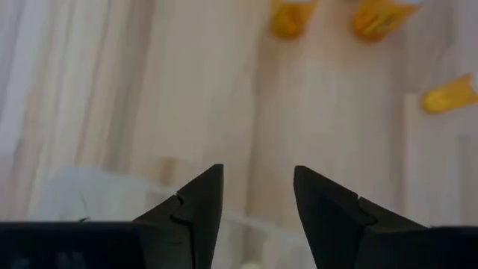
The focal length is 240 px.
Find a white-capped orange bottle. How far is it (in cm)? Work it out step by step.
Location: (293, 27)
Opposite edges: (271, 19), (309, 19)
Span in the image = 309 − 271 = 38 px
True span ≈ 3.5 cm
Depth = focal length × true span ÷ span in the image = 240 × 3.5 ÷ 38 = 22.1 cm
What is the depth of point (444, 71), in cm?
22.9
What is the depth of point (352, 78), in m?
0.23
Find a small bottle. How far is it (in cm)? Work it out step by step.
Location: (452, 96)
Opposite edges: (448, 83), (455, 108)
Span in the image = √((455 − 448)² + (108 − 83)²) = 26 px
True span ≈ 2.2 cm
Depth = focal length × true span ÷ span in the image = 240 × 2.2 ÷ 26 = 20.3 cm
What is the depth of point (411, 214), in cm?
21.3
